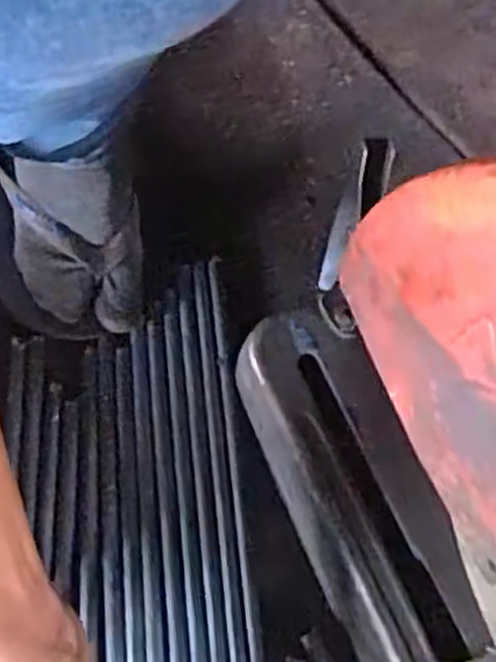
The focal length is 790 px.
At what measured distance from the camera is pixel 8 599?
372 millimetres

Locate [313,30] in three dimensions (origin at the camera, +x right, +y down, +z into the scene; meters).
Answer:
(0.055, -0.255, 0.662)

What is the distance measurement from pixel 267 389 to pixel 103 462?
12.6 cm

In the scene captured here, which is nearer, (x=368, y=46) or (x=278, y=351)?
(x=278, y=351)

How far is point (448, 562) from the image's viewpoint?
1.544 feet

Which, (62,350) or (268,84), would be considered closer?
(62,350)

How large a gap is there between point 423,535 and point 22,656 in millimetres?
236

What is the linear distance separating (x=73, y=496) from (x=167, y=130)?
28.1cm

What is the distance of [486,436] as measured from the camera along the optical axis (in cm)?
25.1

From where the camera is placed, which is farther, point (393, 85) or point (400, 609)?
point (393, 85)

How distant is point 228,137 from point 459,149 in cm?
18.3

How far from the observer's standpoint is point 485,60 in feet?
2.162

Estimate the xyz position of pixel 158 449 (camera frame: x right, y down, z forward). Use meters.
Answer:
(-0.062, 0.080, 0.538)

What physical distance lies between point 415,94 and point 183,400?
0.318 m

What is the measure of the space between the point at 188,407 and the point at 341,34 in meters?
0.347

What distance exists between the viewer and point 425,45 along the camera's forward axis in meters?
0.662

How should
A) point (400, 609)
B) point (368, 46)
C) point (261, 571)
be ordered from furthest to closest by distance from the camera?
point (368, 46) > point (261, 571) > point (400, 609)

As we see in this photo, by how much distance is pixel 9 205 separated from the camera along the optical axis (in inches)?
21.60

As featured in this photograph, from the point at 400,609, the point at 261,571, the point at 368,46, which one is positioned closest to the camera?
the point at 400,609

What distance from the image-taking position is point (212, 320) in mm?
568

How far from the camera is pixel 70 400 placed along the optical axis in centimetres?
54.1

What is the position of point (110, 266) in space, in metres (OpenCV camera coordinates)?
(-0.097, -0.046, 0.543)

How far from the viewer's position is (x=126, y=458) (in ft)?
1.749
